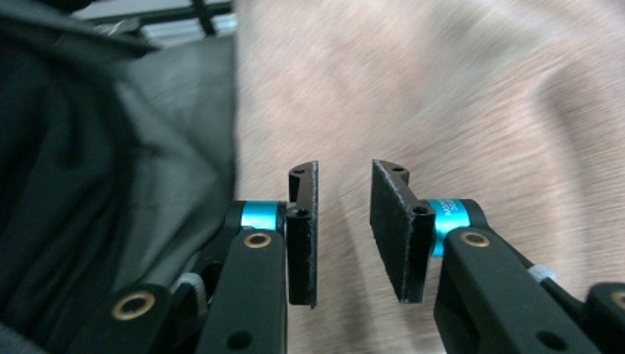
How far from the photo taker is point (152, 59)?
0.326 metres

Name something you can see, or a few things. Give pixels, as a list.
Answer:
- towel (479, 96)

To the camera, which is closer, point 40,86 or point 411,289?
point 411,289

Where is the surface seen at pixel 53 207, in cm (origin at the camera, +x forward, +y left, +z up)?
(18.9, 15.3, -1.8)

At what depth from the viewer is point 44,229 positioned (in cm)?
18.3

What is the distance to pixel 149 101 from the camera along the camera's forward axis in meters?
0.297

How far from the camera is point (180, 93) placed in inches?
12.00

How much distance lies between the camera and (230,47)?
33.9 cm

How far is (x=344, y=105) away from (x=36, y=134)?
0.189 metres

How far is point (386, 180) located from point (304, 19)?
196 millimetres

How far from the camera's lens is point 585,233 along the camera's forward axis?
0.146 m

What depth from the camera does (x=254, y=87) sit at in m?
0.212

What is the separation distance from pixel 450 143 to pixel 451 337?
127 millimetres

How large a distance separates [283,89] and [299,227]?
0.482ft

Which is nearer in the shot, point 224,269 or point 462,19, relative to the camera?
point 224,269

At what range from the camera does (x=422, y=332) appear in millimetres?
108

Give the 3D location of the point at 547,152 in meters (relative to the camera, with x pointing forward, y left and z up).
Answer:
(0.167, -0.124, 0.013)

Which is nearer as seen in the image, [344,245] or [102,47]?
[344,245]
